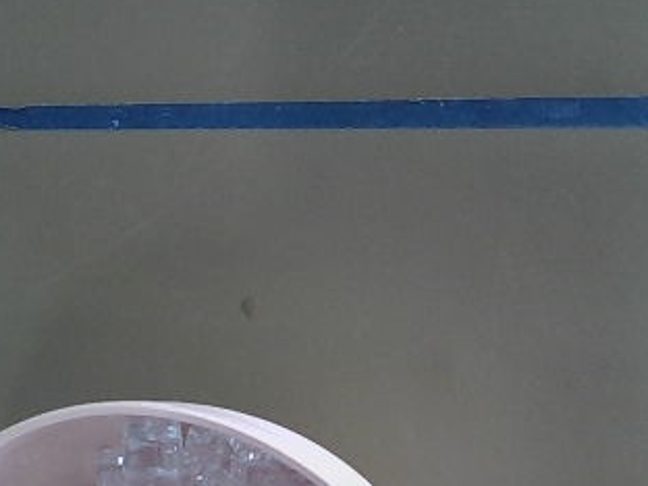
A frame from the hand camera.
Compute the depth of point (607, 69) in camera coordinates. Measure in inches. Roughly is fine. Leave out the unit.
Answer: 13
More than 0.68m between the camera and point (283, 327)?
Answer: no
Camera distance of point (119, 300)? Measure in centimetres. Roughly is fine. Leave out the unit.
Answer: 38
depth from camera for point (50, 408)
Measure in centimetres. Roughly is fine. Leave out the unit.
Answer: 39
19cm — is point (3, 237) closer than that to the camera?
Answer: no
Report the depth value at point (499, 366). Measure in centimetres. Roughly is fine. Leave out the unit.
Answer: 34
